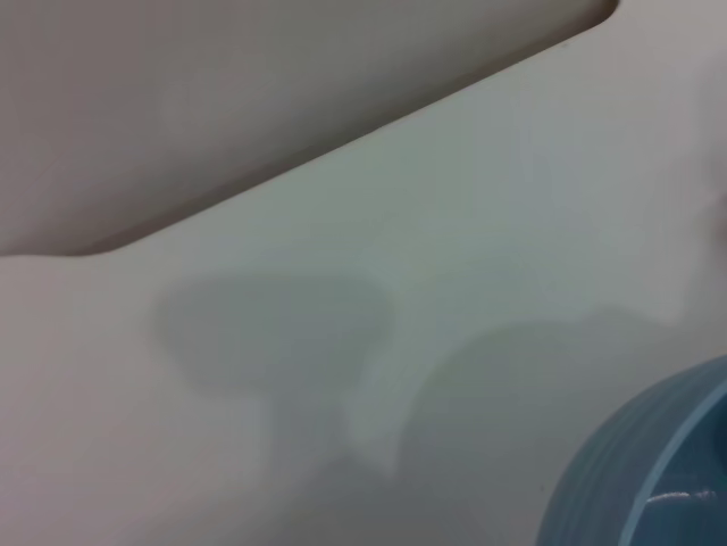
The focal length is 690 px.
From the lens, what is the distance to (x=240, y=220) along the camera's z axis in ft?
1.082

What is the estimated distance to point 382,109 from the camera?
38.7 centimetres

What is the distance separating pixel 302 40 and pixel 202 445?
17.8 centimetres

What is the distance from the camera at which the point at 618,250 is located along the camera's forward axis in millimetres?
333

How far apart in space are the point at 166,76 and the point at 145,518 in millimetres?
175

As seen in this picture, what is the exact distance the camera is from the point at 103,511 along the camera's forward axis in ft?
0.882

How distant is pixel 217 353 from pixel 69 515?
0.083 meters

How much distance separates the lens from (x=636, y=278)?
1.073ft

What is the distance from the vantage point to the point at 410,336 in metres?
0.308

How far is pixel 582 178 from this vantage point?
0.351 m

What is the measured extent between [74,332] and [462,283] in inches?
6.82

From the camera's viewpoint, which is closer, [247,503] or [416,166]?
[247,503]

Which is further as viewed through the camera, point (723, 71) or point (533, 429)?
point (723, 71)

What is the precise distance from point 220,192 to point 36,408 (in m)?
0.144

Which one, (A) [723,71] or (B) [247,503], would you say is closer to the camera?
(B) [247,503]

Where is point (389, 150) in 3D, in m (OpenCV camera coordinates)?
(0.017, -0.064, 0.353)

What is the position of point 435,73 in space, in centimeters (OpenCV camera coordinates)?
(4.4, -11.2, 38.5)

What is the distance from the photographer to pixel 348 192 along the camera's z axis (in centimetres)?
34.0

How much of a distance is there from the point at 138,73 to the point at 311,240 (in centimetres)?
10.5

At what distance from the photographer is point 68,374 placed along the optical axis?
0.292m

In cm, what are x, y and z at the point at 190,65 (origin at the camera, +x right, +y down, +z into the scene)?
(-6.8, -8.6, 28.4)
